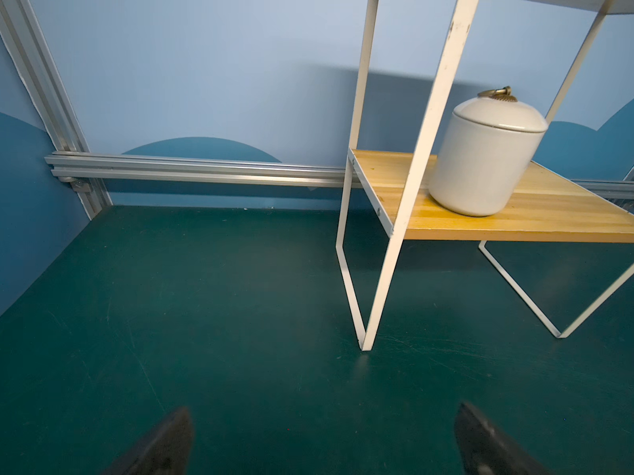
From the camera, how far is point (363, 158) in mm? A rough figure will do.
around 343 millimeters
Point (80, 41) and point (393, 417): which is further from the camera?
point (80, 41)
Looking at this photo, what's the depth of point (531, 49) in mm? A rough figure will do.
around 486 millimeters
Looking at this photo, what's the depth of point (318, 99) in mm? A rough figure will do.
around 485 millimeters
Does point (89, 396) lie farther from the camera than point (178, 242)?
no
